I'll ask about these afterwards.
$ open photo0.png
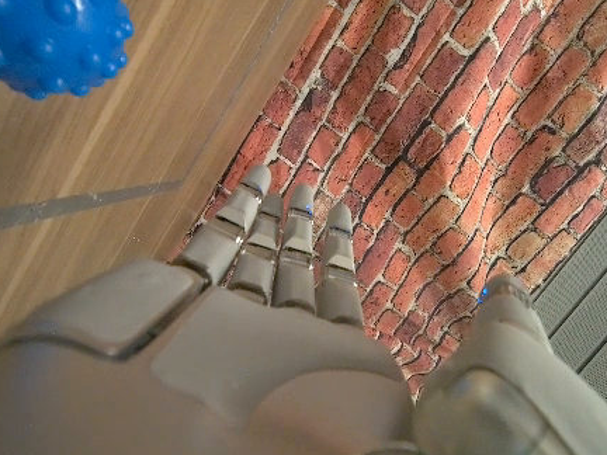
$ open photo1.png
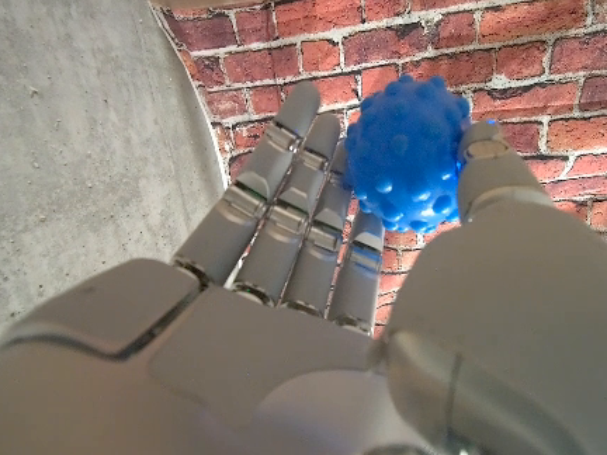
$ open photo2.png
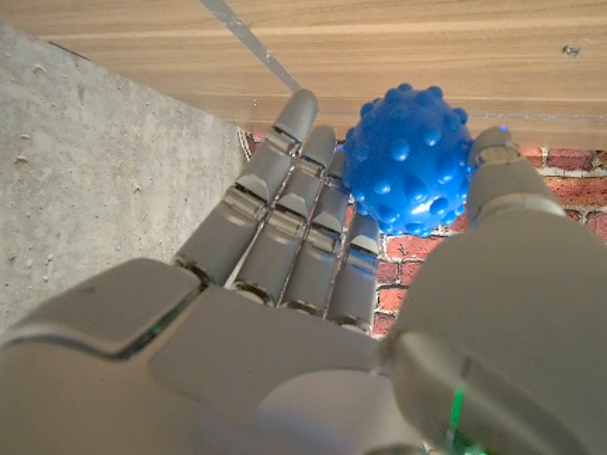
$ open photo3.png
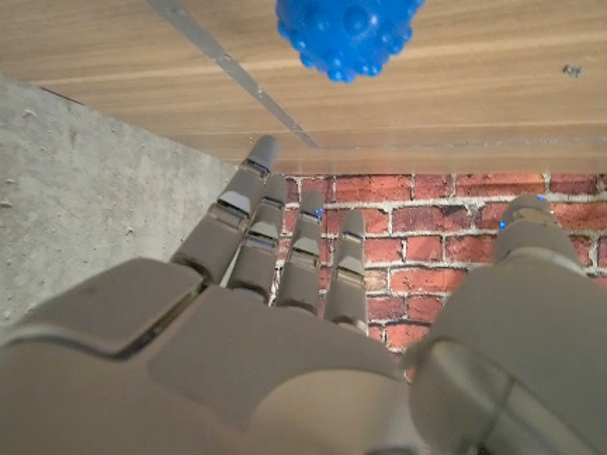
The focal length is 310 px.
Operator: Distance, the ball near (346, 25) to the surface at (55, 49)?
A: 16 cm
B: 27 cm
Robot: B: 27 cm
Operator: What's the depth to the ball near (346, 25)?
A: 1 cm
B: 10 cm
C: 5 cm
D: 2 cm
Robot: B: 10 cm
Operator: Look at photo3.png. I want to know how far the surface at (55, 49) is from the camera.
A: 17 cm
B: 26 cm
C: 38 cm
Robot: B: 26 cm
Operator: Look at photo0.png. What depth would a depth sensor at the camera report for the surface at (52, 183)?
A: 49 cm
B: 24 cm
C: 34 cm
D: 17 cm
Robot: B: 24 cm
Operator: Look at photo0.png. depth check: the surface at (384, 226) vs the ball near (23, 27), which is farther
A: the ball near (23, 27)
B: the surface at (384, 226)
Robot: B: the surface at (384, 226)
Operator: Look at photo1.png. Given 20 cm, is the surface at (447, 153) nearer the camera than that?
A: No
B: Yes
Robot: B: Yes
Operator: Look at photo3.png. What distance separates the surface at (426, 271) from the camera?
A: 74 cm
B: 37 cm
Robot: A: 74 cm
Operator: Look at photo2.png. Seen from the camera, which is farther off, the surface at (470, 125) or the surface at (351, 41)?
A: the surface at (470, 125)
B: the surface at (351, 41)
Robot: A: the surface at (470, 125)
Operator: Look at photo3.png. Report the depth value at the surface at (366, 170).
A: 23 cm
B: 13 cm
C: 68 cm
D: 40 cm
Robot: C: 68 cm
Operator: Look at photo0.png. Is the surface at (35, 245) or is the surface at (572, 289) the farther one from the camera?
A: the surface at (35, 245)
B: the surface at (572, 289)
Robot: B: the surface at (572, 289)
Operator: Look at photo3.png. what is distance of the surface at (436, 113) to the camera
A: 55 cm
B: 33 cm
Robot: B: 33 cm
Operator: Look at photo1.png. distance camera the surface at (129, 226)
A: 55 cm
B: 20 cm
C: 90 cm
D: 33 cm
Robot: A: 55 cm
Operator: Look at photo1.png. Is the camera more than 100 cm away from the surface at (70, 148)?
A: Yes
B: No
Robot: B: No
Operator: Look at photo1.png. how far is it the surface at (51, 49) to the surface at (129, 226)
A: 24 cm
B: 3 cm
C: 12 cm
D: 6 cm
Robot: A: 24 cm
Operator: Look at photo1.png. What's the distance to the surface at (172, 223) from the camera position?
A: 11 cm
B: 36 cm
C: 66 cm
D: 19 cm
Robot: C: 66 cm
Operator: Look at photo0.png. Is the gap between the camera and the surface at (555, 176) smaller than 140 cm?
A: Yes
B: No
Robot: A: Yes
